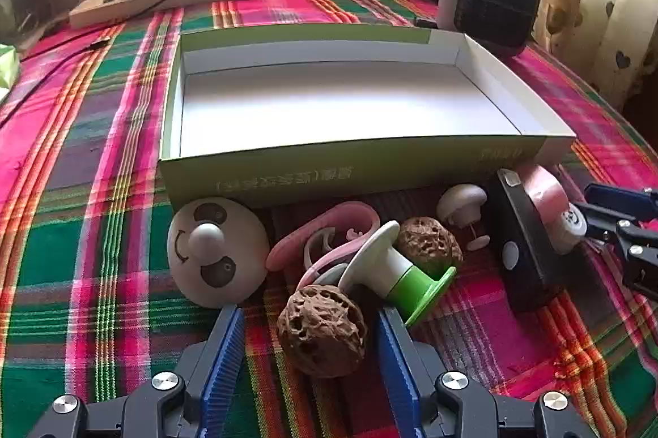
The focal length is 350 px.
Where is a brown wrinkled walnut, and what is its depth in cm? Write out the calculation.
Pixel: (322, 329)
Edges: (293, 362), (353, 302)
Size in pixels = √((353 - 293)² + (362 - 302)²) = 85 px
Actual size ≈ 2.7 cm
Distance from the camera = focal length · actual size / size in pixels = 350 · 2.7 / 85 = 11.1 cm
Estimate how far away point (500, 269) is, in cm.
14.5
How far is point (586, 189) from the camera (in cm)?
18.0
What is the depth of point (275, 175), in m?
0.14
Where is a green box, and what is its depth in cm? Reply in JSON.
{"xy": [274, 115], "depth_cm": 20.5}
